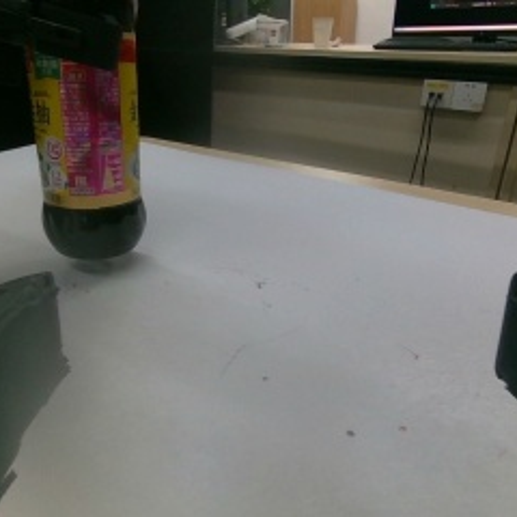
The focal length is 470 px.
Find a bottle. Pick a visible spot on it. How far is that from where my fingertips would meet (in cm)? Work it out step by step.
Where the fingertips would meet: at (273, 285), depth ≈ 11.2 cm
Bottle: at (82, 95), depth ≈ 25.5 cm
Ahead = object depth − fingertip depth = 25.5 − 11.2 = 14.3 cm
Right of the fingertips ≈ -9.3 cm
Down from the fingertips ≈ -9.5 cm
Distance = √(ahead² + right² + down²) = √(14.3² + (-9.3)² + (-9.5)²) = 19.5 cm
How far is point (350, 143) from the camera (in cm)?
158.0
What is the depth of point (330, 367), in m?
0.23
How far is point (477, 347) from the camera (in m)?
0.24
